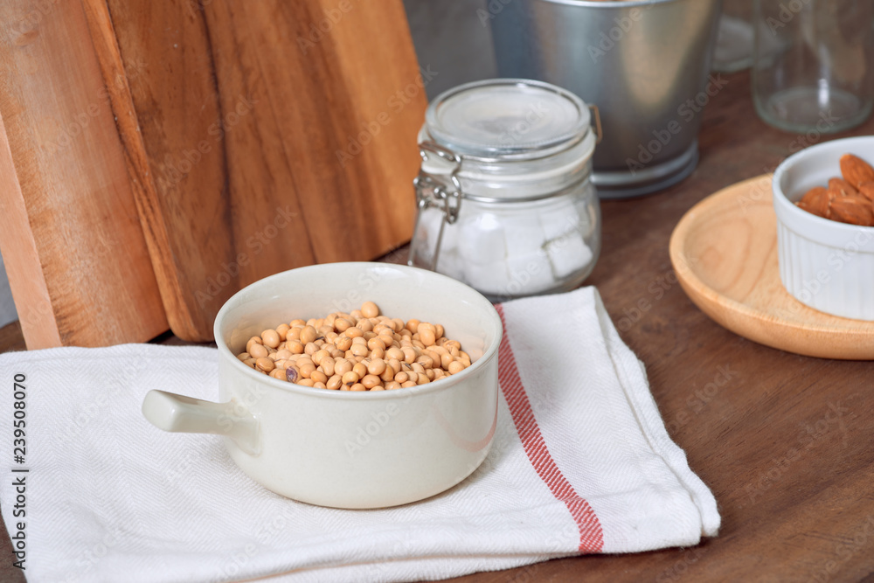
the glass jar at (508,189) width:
8.4 cm
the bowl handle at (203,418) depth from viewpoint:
52.0 cm
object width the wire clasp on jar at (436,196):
2.2 cm
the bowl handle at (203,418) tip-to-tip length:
4.5 cm
